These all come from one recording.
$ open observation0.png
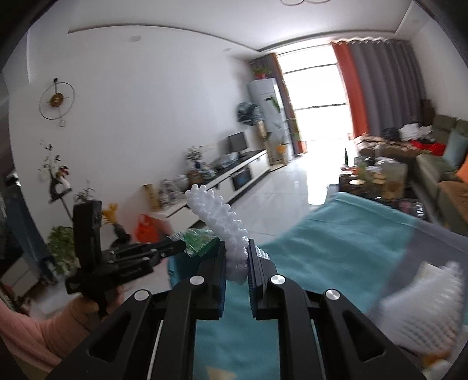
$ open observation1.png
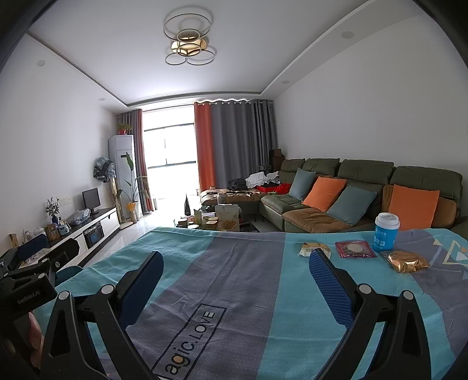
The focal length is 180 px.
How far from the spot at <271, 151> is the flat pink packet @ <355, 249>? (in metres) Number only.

3.42

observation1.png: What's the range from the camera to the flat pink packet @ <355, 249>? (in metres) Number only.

0.30

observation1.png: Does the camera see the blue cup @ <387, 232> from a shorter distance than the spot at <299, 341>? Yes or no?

no

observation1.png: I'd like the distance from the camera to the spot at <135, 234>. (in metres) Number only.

2.36

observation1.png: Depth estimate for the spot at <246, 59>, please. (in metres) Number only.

1.86

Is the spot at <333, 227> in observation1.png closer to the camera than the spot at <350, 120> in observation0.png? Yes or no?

yes

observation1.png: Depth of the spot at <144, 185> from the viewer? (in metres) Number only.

3.30

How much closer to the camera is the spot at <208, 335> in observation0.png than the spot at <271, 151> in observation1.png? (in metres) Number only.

3.30

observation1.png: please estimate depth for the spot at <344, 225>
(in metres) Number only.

1.18

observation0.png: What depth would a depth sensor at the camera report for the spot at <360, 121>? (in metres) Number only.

2.52

